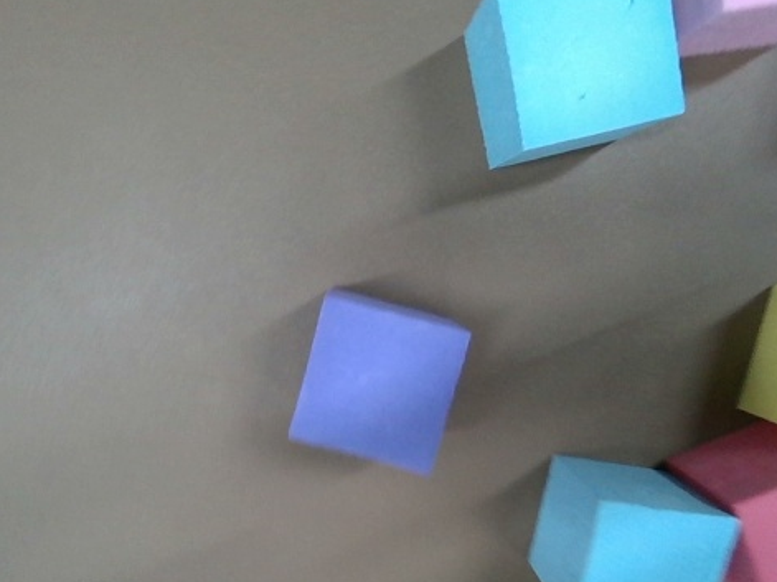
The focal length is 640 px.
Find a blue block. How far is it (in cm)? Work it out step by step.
Location: (573, 60)
Endpoints: (472, 79), (676, 41)
Size in the image = sqrt((676 - 472)^2 + (79 - 41)^2) = 208 px
True size ≈ 7.9 cm
Depth = focal length * true size / size in the image = 640 * 7.9 / 208 = 24.3 cm
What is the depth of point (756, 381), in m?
0.304
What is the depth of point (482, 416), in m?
0.317
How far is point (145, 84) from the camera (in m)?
0.287
